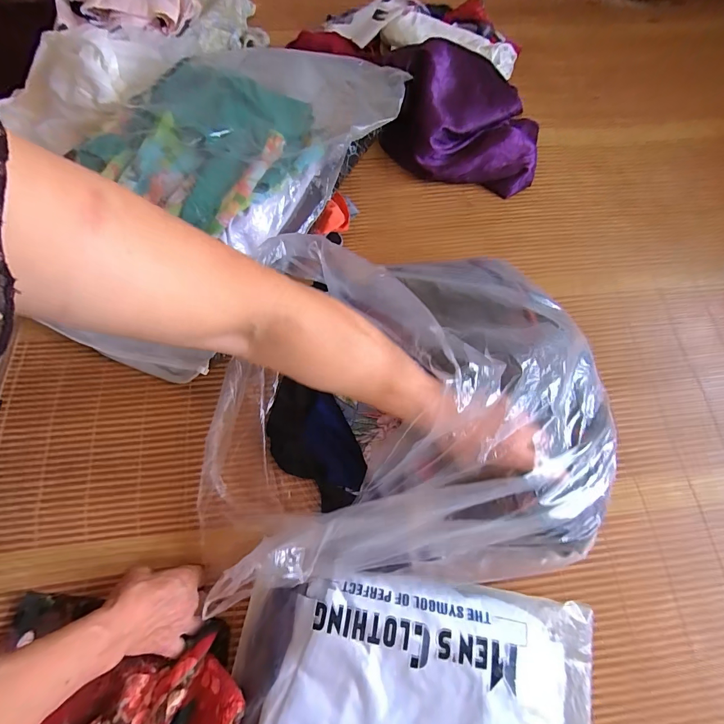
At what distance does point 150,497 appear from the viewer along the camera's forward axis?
44.7 cm

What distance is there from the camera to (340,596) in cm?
38.0

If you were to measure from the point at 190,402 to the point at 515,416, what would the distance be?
397mm

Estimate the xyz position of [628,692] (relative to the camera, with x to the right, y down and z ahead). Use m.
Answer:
(0.288, 0.358, 0.398)

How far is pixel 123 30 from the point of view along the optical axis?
609mm

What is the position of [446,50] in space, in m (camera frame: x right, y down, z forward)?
(0.135, -0.501, 0.591)

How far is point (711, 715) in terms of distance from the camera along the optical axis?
38.8cm

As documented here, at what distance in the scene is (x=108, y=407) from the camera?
1.586 ft

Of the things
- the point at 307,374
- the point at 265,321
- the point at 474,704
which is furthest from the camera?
the point at 474,704

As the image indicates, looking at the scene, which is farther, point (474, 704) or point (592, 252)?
point (592, 252)

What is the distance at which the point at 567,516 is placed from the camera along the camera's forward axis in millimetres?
350

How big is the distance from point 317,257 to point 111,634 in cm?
38.8

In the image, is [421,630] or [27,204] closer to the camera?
[27,204]

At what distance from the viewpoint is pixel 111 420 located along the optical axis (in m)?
0.478

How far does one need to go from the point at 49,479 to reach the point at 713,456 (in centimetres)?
84.3

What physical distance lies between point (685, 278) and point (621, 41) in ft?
1.834

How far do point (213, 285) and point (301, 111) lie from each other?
486mm

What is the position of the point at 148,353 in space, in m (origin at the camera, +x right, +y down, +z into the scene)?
(-0.231, -0.009, 0.396)

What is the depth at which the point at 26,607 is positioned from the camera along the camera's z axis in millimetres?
390

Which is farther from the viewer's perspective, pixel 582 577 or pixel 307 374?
pixel 582 577

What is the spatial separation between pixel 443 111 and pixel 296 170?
10.52 inches

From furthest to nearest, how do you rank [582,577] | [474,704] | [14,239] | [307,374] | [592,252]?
[592,252] → [582,577] → [474,704] → [307,374] → [14,239]

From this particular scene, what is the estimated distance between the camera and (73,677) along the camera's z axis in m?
0.283
